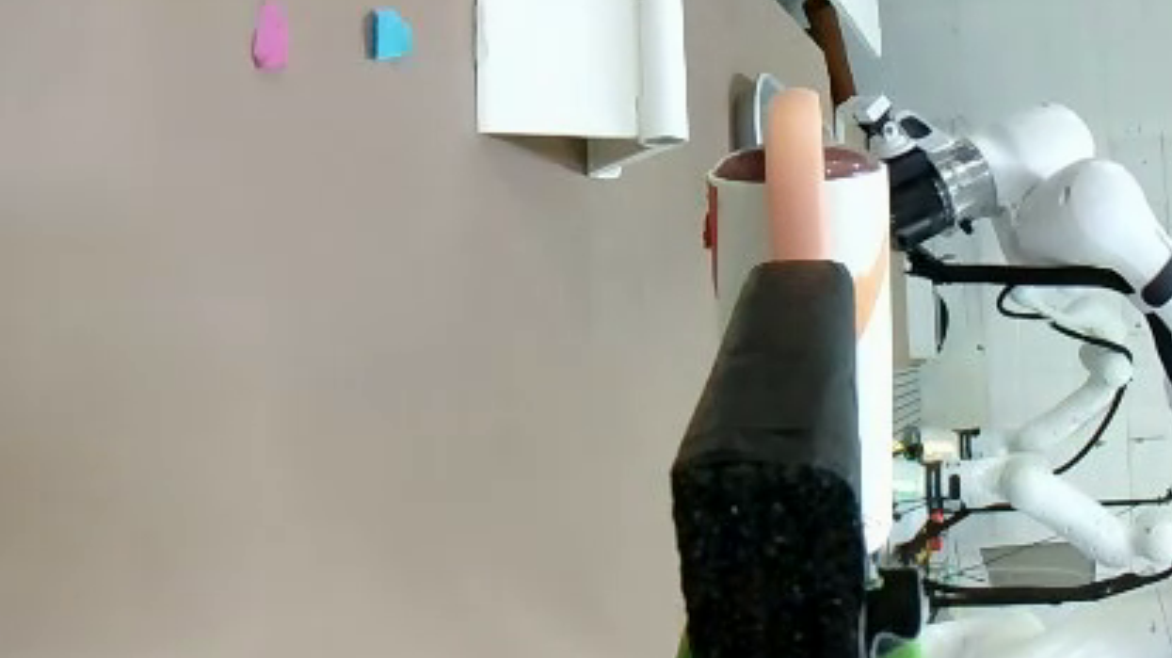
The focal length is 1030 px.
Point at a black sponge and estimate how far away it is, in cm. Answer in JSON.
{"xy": [769, 453], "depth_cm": 9.2}
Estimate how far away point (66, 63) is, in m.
0.27
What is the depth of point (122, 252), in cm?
29.2
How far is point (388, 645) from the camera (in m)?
0.41
